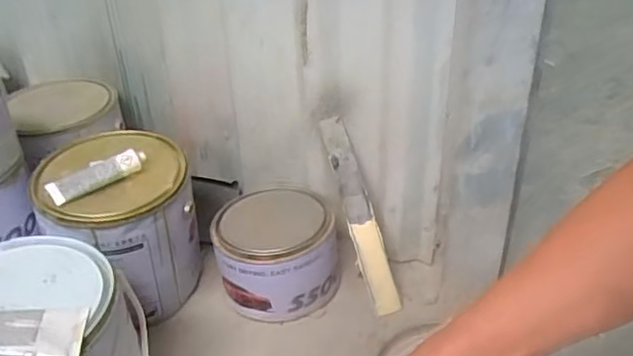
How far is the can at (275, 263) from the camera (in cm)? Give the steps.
Edges: (275, 188), (275, 322)
Physical span ≈ 15.2 cm
Apparent span = 322 − 188 = 134 px
Focal length ≈ 610 px
Depth = focal length × physical span ÷ apparent span = 610 × 15.2 ÷ 134 = 69.2 cm
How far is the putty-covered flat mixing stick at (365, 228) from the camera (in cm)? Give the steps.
Edges: (330, 117), (389, 314)
Physical span ≈ 22.7 cm
Apparent span = √((389 − 330)² + (314 − 117)²) = 206 px
Depth = focal length × physical span ÷ apparent span = 610 × 22.7 ÷ 206 = 67.2 cm
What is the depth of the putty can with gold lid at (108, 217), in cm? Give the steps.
Edges: (149, 131), (151, 323)
Physical span ≈ 20.9 cm
Apparent span = √((151 − 149)² + (323 − 131)²) = 192 px
Depth = focal length × physical span ÷ apparent span = 610 × 20.9 ÷ 192 = 66.4 cm
